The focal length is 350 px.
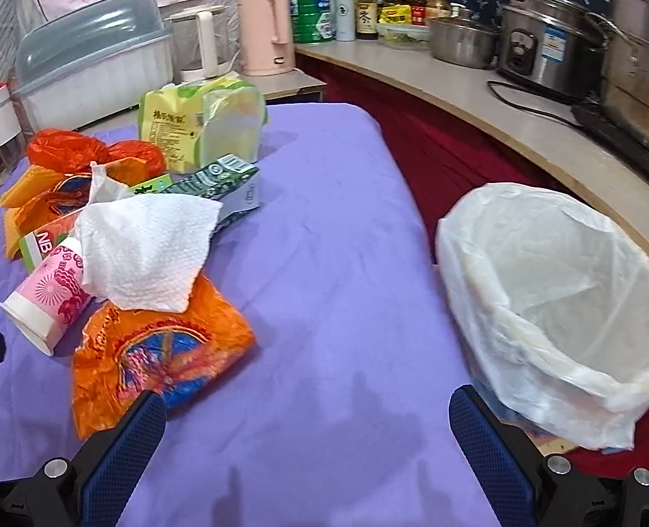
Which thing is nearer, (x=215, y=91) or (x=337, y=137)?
(x=215, y=91)

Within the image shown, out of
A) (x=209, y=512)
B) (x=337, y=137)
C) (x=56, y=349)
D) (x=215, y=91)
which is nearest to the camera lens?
(x=209, y=512)

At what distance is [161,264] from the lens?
0.220 m

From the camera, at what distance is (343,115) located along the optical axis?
0.523 meters

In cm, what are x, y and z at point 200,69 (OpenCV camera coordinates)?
(-29.3, -48.3, 72.8)

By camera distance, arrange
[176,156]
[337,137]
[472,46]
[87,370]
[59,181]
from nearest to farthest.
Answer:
[87,370] → [59,181] → [176,156] → [337,137] → [472,46]

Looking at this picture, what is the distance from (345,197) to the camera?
0.354 m

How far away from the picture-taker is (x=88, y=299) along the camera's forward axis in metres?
0.236

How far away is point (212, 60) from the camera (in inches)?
27.35

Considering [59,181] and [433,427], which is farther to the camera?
[59,181]

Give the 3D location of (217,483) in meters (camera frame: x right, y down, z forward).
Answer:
(-0.060, 0.122, 0.162)

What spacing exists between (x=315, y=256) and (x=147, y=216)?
13.9cm

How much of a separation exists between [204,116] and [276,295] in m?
0.215

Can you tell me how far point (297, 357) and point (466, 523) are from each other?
152 millimetres

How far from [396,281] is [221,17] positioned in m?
0.782

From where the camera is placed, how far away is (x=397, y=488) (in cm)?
16.4

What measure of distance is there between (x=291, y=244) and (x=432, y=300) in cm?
12.7

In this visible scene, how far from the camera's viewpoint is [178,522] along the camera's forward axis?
142 mm

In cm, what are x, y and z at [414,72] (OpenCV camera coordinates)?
(18.9, -40.2, 63.6)

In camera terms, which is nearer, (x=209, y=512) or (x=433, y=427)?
(x=209, y=512)

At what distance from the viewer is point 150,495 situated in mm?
151

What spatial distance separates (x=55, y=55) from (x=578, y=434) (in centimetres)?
105.5

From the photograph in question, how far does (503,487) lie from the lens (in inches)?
2.60
